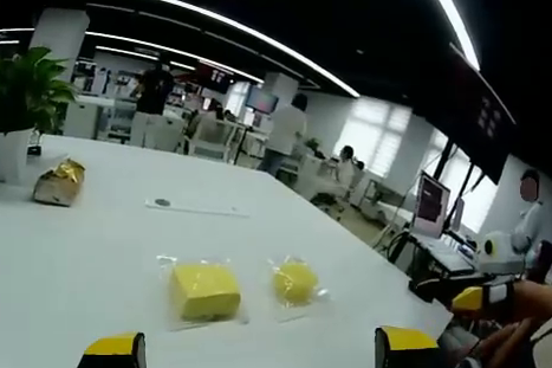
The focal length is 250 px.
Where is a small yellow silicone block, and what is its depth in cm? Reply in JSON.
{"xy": [205, 291], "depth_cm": 31.7}
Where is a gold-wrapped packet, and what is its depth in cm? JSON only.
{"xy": [58, 187], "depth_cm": 39.0}
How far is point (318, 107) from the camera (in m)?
6.133
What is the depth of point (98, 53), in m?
4.105
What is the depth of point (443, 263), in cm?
68.1
